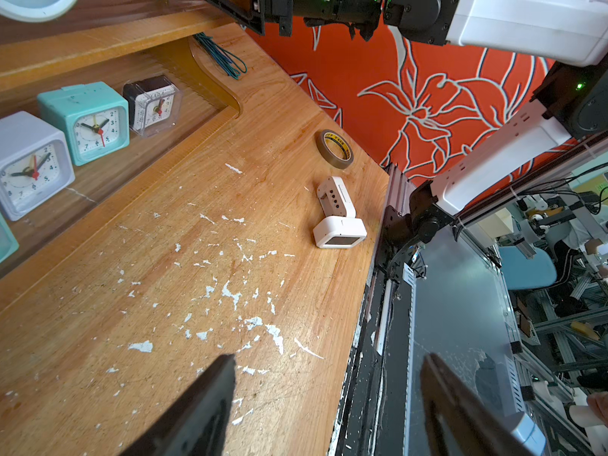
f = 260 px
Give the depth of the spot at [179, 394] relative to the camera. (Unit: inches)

10.0in

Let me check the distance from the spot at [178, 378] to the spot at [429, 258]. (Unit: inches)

23.0in

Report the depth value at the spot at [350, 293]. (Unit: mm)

429mm

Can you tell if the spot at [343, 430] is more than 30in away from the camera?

Nope

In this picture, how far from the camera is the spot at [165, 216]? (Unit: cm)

32.5cm

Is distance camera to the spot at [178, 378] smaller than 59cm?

Yep

